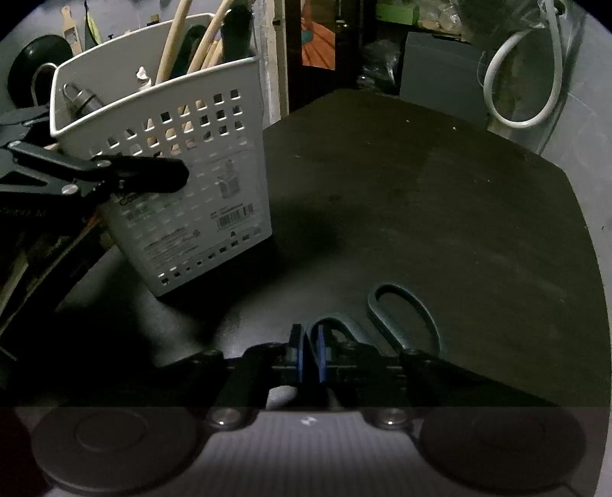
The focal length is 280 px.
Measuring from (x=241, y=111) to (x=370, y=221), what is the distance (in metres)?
0.156

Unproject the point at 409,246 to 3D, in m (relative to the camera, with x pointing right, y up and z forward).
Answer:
(0.088, 0.017, 0.241)

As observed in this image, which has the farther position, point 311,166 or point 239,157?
point 311,166

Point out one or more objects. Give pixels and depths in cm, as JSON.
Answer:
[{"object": "scissors", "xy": [401, 321], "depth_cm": 19.5}]

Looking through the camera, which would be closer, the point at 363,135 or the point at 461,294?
the point at 461,294

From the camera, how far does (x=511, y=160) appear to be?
14.48 inches

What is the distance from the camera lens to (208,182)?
0.173 meters

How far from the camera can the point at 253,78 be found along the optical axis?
138 millimetres

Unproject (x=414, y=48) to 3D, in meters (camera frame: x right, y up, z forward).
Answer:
(0.402, 0.844, 0.806)

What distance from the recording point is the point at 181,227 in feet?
0.596

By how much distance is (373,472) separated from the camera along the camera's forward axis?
38mm

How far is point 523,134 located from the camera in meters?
0.528

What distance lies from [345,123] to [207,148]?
1.025 ft

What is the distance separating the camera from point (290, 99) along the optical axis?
0.926 metres

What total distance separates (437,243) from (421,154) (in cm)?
17.3

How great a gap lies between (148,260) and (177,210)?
0.044 meters

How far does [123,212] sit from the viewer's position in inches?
5.77

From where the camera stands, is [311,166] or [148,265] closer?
[148,265]
